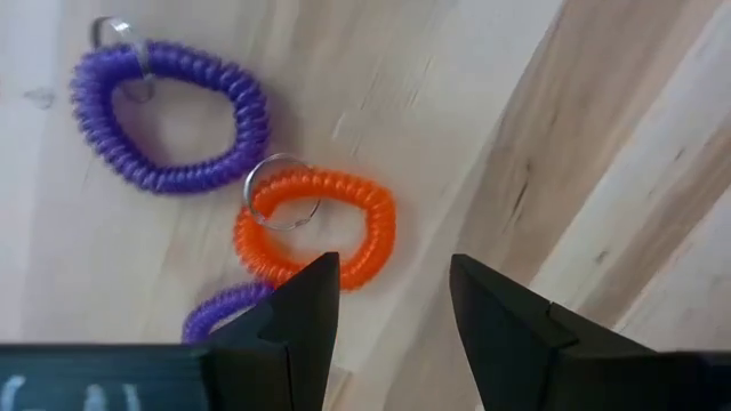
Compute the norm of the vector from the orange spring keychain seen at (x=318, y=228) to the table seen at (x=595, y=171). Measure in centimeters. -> Around 10.0 centimeters
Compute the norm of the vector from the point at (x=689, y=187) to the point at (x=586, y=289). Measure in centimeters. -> Around 5.1 centimeters
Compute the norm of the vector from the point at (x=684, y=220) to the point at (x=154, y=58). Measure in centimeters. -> Around 18.8 centimeters
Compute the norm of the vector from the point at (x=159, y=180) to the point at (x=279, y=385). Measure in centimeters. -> Around 9.3 centimeters
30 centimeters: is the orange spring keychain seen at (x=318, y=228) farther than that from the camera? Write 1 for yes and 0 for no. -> 0
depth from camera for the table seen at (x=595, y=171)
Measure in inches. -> Around 5.1 inches
